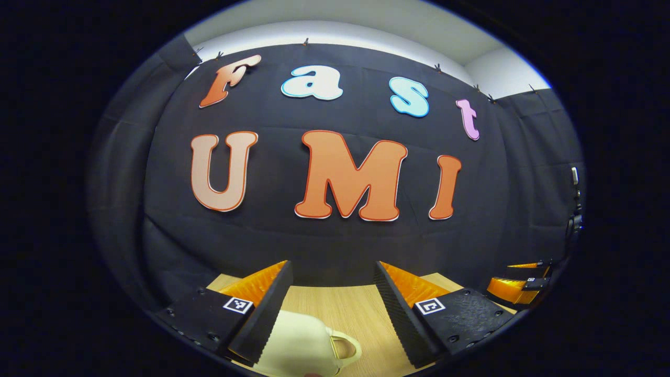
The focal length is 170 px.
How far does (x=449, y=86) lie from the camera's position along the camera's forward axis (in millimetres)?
356

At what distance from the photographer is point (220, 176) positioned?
0.477m

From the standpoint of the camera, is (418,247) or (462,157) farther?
(418,247)

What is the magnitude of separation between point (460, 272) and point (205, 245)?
1.280 m

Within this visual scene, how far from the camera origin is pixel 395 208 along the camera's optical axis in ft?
1.724

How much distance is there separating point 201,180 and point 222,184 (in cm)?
10.5

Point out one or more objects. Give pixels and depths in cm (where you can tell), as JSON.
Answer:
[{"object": "wooden table", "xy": [350, 314], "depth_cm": 43.6}, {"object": "cream suitcase", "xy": [301, 343]}]

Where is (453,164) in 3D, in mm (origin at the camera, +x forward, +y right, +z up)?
(450, 395, 105)

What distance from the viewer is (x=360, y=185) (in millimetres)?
514

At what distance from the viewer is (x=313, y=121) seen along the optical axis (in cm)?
47.6

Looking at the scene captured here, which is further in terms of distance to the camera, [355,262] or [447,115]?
[355,262]

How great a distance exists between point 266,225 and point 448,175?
2.090ft

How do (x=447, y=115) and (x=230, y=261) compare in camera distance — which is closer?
(x=447, y=115)

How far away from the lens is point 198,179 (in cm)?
46.5

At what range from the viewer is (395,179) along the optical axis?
1.658 feet

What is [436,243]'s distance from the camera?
1.870 ft

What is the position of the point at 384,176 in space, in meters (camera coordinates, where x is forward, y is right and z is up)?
(0.507, 0.157, 0.056)

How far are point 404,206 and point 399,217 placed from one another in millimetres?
45
